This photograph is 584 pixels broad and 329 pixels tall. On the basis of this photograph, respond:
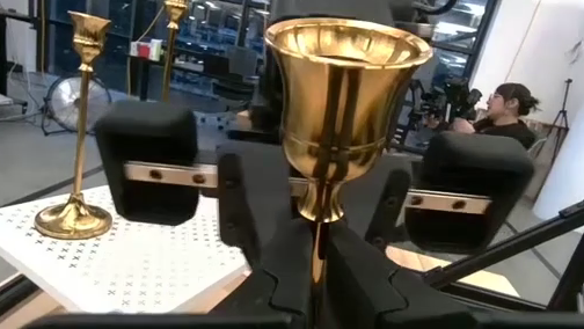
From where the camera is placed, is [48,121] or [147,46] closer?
[48,121]

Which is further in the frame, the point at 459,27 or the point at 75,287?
the point at 459,27

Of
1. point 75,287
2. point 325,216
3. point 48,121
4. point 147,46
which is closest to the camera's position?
point 325,216

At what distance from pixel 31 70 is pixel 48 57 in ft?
0.818

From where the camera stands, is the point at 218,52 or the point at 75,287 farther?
the point at 218,52

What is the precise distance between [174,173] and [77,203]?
26.3 cm

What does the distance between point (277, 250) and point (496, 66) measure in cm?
451.9

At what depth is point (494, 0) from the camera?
3991mm

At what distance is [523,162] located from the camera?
154 millimetres

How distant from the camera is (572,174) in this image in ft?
12.155

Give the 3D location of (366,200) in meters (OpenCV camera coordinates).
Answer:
(0.033, 0.017, 0.169)

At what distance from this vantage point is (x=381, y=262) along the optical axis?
77 mm

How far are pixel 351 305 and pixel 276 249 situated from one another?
0.021 meters

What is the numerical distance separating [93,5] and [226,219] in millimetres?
5285

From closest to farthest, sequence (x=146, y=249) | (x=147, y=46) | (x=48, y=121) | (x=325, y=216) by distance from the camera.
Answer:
(x=325, y=216) < (x=146, y=249) < (x=48, y=121) < (x=147, y=46)

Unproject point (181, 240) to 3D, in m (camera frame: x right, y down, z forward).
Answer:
(-0.117, 0.080, 0.391)

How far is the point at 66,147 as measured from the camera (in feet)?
10.726

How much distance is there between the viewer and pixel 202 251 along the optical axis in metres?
0.378

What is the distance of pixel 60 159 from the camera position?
2989mm

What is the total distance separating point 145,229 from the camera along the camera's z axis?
15.39 inches

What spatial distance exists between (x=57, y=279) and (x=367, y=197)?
0.855 ft

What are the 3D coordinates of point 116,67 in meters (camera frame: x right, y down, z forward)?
(-2.191, -1.204, 4.633)

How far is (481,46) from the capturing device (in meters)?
4.023
